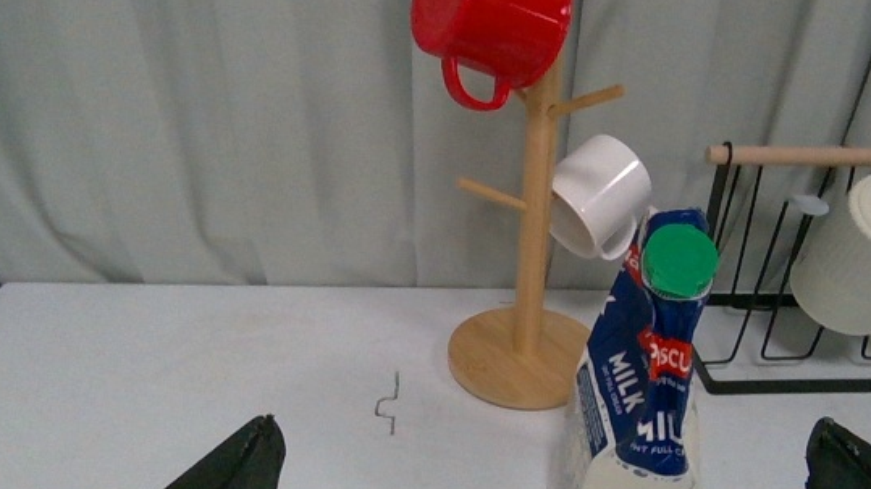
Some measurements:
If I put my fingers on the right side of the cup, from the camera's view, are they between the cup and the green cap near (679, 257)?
Yes
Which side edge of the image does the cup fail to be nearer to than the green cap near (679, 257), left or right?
Right
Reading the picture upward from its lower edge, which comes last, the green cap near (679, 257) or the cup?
The cup
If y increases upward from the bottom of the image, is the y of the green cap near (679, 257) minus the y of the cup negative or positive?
Negative
